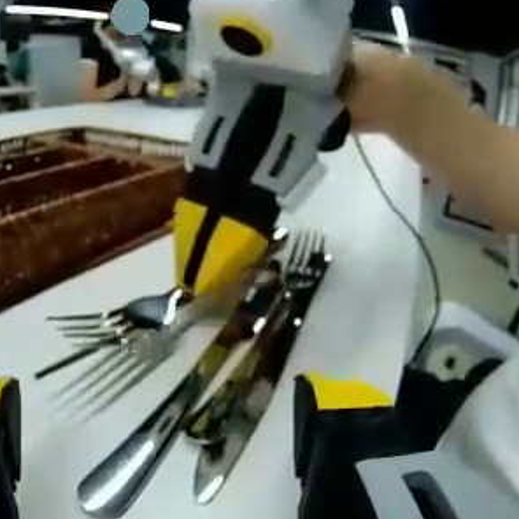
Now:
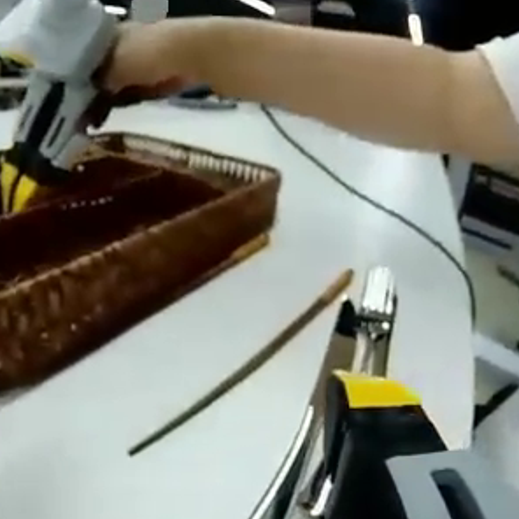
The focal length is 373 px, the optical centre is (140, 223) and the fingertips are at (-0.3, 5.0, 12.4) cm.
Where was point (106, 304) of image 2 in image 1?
[33, 259]
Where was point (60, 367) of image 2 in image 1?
out of view
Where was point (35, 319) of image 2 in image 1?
out of view
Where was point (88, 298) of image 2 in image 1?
[16, 253]
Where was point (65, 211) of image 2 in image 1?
[12, 189]
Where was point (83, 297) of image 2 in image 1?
[11, 251]
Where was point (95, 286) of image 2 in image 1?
[22, 243]
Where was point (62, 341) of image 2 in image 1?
out of view
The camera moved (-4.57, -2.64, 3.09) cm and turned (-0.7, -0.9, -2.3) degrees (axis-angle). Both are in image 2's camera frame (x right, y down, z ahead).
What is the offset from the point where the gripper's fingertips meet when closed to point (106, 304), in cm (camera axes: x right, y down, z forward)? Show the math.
In image 1: (33, 259)
Lens distortion: small
With the camera's turn undone = (33, 259) rotated by (0.7, 0.9, 2.3) degrees = (38, 250)
Parallax in x = 38 - 106 = -68 px
Pixels from centre = 38 - 140 = -102 px
Depth = (focal length * move right - pixels from centre * move ahead) / parallax = (373 * (-4.57) - (-102) * 3.09) / (-68) = (-1704.61 - (-315.18)) / (-68) = -1389.43 / (-68) = 20.4 cm
Right of the camera = (x - centre x) * depth / focal length = (106 - 140) * 20.4 / 373 = -1.9 cm
Down from the camera = (y - centre y) * depth / focal length = (304 - 223) * 20.4 / 373 = 4.4 cm
Offset = (right, down, depth) - fingertips = (-1.9, 4.4, 20.4) - (-0.3, 5.0, 12.4) = (-1.6, -0.6, 8.0) cm
Between the fingers? no
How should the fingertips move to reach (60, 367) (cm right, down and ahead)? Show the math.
In image 1: out of view, so can't triangulate
Depth by eye ≈ 17.7 cm
Right of the camera ≈ -4.1 cm
Down from the camera ≈ 7.3 cm
Offset = (right, down, depth) - fingertips = (-4.1, 7.3, 17.7) - (-0.3, 5.0, 12.4) = (-3.8, 2.3, 5.3) cm
Between the fingers? no
